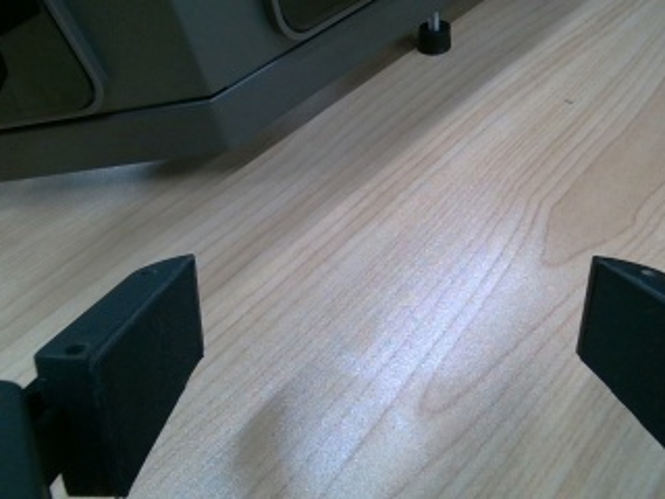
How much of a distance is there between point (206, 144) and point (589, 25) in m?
0.184

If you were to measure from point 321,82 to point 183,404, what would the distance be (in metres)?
0.115

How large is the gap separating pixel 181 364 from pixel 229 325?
0.041 metres

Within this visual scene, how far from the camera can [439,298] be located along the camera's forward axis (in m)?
0.124

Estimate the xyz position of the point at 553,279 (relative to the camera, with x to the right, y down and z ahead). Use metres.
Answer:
(0.061, 0.008, 0.122)

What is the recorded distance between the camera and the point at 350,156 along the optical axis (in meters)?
0.167

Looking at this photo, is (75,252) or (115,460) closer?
(115,460)

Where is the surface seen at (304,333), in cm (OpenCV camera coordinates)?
(-0.7, 2.3, 12.2)

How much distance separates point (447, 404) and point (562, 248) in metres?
0.059

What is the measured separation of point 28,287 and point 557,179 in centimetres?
17.6

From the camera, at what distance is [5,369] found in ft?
0.418

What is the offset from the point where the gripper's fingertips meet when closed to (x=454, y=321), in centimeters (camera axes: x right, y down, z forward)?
(1.8, 1.2, 0.6)

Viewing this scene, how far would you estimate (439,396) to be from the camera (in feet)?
0.350

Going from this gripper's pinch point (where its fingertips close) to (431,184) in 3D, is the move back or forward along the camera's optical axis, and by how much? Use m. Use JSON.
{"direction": "forward", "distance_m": 0.040}

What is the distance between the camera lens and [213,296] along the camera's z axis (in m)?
0.134

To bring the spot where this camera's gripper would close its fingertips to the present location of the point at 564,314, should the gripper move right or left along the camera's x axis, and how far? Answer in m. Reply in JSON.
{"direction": "right", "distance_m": 0.046}

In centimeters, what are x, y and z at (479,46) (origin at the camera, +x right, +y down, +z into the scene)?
(6.8, -9.4, 20.5)

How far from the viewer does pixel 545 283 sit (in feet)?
0.400

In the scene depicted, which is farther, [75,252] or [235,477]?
[75,252]

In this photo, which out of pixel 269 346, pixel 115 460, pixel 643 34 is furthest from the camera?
pixel 643 34

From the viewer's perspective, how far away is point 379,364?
0.114 meters

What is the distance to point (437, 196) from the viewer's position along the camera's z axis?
14.8 centimetres

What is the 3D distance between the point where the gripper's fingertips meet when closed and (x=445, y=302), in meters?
0.021

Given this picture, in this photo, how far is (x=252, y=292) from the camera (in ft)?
0.438

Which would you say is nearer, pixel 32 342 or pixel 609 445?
pixel 609 445

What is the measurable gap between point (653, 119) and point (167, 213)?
0.581 ft

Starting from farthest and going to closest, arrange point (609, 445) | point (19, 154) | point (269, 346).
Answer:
1. point (19, 154)
2. point (269, 346)
3. point (609, 445)
